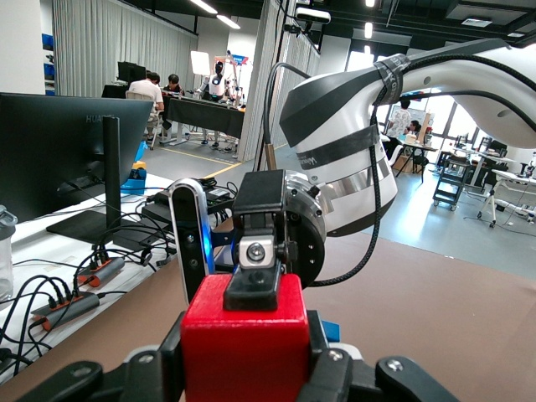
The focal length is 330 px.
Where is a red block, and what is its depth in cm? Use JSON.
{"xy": [248, 356], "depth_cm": 12.4}
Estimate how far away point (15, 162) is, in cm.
68.9
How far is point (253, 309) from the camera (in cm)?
13.2
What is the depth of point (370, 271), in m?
1.04
